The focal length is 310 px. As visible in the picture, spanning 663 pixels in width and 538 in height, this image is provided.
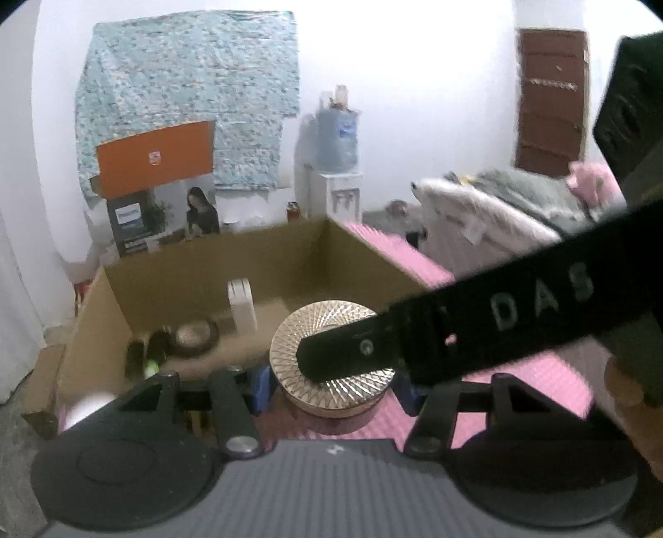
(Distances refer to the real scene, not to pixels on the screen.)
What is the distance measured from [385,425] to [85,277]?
1.647m

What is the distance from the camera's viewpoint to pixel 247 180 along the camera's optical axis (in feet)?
5.742

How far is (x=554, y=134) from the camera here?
2.045 metres

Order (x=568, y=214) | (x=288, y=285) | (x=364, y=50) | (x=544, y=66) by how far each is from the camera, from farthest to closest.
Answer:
(x=544, y=66) → (x=364, y=50) → (x=568, y=214) → (x=288, y=285)

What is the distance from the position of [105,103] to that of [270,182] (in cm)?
117.5

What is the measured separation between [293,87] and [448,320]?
6.342 ft

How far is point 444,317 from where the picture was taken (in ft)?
0.210

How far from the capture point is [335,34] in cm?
149.0

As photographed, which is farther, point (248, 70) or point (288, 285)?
point (248, 70)

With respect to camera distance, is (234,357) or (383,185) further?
(383,185)

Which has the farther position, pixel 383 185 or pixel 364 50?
pixel 383 185

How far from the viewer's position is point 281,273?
0.414 metres

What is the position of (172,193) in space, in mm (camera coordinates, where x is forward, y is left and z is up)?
(1025, 614, 331)

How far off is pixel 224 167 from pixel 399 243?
1.443m

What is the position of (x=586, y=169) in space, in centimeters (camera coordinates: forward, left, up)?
(77.0, -89.4, 39.7)

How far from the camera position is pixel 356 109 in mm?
1623

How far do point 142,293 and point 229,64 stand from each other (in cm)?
166.3

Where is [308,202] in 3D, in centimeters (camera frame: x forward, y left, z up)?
(193.2, 17.0, 50.6)

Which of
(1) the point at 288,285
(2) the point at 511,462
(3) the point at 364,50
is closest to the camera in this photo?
(2) the point at 511,462

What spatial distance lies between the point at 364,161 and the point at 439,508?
212.7 cm

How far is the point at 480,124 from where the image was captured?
2.206 metres

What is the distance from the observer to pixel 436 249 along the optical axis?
86.6 centimetres

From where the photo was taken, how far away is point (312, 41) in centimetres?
146.7
